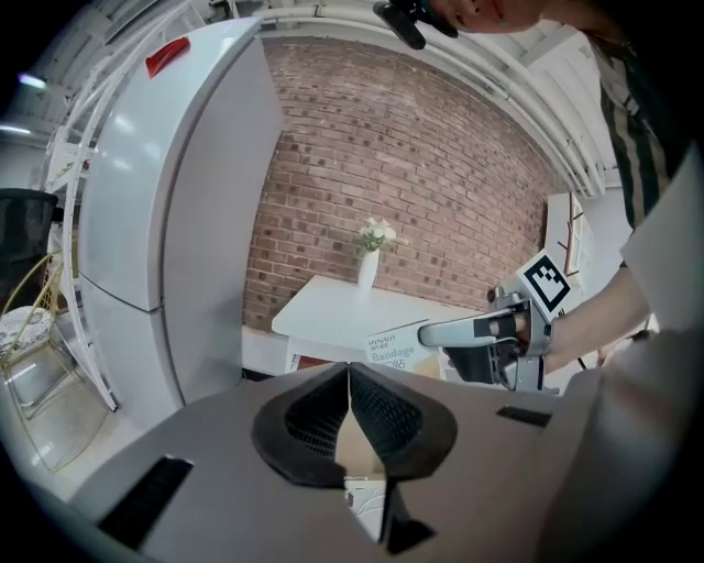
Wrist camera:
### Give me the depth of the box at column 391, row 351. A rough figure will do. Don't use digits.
Eighteen centimetres.

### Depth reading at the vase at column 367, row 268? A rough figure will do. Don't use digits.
Seventy-eight centimetres.

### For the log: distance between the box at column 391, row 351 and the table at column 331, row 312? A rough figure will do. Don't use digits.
Twenty-four centimetres.

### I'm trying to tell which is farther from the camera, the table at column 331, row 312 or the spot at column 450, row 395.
The table at column 331, row 312.

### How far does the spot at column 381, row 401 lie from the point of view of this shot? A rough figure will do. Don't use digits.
Eight centimetres.

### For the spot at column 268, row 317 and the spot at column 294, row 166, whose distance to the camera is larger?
The spot at column 268, row 317.

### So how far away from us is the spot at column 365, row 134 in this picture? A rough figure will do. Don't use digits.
Seventy-three centimetres.

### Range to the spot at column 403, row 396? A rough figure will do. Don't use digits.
Six centimetres.

